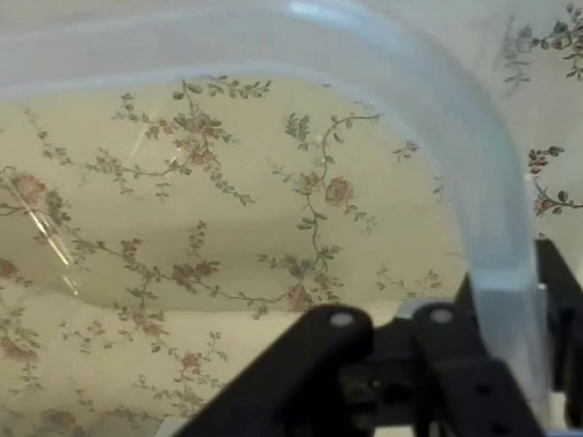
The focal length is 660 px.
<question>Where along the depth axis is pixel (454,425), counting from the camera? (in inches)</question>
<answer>3.6</answer>
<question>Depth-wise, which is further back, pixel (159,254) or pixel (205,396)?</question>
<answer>pixel (205,396)</answer>
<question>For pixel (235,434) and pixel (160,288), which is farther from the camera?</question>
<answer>pixel (160,288)</answer>
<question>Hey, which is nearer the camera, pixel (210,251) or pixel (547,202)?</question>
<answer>pixel (547,202)</answer>
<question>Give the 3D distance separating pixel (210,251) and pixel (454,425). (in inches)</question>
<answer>19.1</answer>
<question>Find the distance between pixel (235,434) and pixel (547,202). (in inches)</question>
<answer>15.2</answer>
